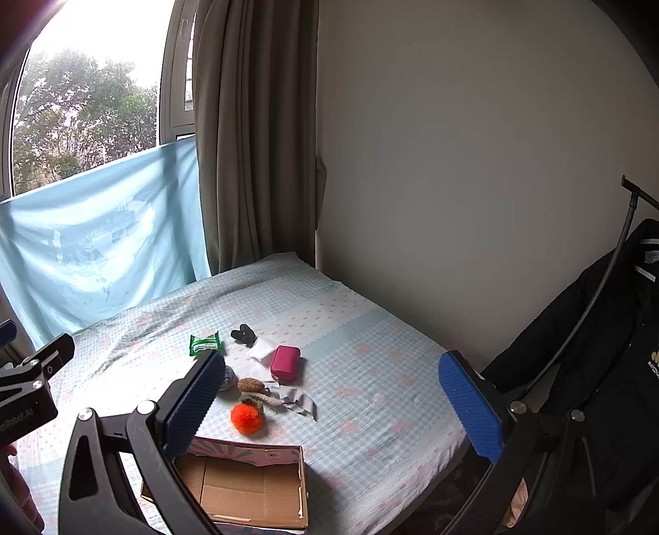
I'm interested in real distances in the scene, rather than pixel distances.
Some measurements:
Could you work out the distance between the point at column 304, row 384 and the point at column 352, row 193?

76.3 cm

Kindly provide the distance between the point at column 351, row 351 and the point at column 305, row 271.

47.8 cm

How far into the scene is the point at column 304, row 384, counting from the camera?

62.1 cm

